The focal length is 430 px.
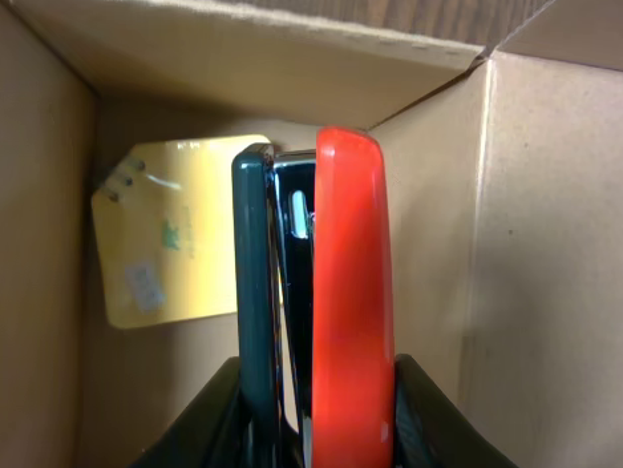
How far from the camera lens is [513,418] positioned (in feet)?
0.435

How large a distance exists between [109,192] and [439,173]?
0.136 metres

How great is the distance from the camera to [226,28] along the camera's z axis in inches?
4.62

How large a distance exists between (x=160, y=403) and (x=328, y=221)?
17.7cm

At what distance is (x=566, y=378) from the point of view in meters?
0.135

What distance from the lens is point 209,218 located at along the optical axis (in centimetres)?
19.5

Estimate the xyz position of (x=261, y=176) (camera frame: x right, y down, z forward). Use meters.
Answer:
(-0.008, -0.010, 0.071)

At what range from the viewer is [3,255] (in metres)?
0.122

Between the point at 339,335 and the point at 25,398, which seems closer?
the point at 339,335

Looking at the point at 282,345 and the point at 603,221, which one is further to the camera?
the point at 603,221

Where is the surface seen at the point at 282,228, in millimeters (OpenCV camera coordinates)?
(-5, -1, 72)

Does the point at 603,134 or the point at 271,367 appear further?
the point at 603,134

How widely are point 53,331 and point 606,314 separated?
0.194m

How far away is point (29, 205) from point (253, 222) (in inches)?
4.07

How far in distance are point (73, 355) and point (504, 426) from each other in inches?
6.71

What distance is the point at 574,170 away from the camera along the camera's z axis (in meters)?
0.133

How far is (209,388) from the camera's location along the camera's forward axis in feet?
0.255

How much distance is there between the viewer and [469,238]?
5.17 inches

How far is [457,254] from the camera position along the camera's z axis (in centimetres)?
13.8

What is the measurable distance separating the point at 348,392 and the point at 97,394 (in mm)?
173

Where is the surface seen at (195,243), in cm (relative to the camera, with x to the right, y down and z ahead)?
(-5.2, 0.4, 19.5)

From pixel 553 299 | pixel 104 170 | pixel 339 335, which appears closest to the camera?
pixel 339 335

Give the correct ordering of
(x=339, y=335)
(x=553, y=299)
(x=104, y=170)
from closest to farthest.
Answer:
(x=339, y=335) → (x=553, y=299) → (x=104, y=170)
